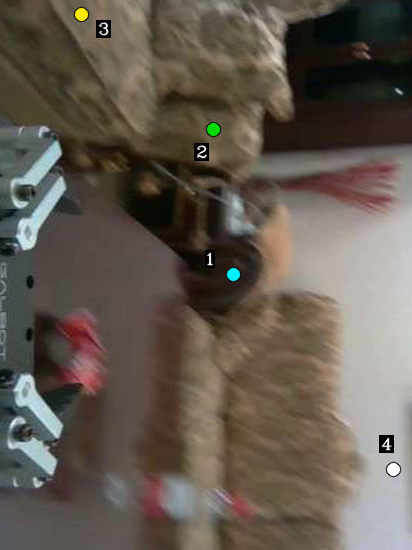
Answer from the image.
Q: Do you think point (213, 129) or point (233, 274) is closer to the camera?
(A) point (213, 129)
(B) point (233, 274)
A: A
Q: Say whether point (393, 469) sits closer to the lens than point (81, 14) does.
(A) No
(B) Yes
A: A
